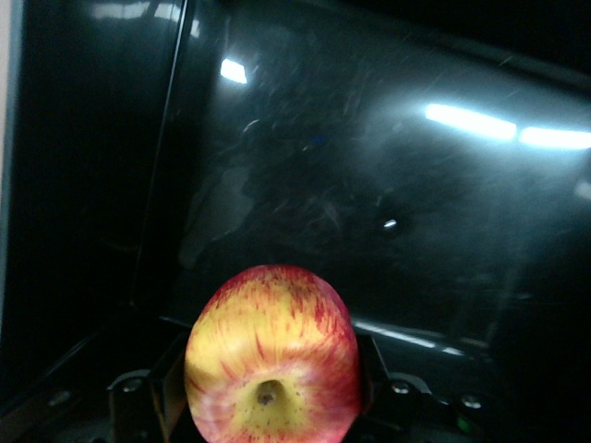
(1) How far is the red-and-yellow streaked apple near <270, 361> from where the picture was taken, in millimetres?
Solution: 125mm
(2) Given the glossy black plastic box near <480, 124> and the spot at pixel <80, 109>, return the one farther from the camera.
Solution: the glossy black plastic box near <480, 124>
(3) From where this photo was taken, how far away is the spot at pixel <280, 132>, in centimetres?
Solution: 21.3cm
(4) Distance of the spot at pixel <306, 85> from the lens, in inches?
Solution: 8.1in
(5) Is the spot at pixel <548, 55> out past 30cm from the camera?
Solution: no
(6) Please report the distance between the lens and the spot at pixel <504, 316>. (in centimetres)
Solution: 23.0cm
